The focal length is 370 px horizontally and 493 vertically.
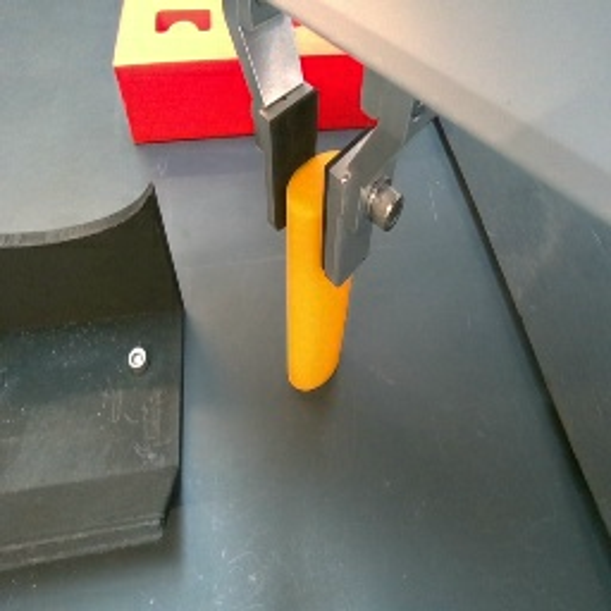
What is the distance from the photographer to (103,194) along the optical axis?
0.882 ft

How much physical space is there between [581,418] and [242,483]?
0.181m

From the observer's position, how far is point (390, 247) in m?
0.261

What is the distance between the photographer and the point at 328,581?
170mm

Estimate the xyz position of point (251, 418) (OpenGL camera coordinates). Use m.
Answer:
(-0.025, -0.046, -0.202)

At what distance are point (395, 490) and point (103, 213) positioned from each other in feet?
0.764

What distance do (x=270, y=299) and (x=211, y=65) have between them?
13.7 centimetres

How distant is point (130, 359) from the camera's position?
0.199 m

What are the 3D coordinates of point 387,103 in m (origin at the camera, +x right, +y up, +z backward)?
(0.024, 0.041, -0.100)

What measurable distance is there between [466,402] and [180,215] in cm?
20.7

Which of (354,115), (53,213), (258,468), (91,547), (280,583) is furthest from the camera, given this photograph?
(354,115)

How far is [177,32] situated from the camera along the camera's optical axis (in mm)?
275

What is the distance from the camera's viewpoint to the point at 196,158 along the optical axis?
0.291 metres

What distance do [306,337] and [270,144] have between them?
0.081 meters

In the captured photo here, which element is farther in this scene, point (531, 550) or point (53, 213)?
point (53, 213)

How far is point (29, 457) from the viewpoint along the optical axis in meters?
0.180

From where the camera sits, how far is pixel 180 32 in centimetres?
27.5

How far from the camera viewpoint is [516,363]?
0.225 metres

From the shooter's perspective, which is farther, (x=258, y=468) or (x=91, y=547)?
(x=258, y=468)

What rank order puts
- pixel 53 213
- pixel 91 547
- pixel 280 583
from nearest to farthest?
pixel 91 547, pixel 280 583, pixel 53 213

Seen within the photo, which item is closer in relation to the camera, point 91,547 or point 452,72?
point 452,72

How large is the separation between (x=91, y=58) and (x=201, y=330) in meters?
0.257

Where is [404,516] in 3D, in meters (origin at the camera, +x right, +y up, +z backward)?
(0.053, -0.079, -0.184)
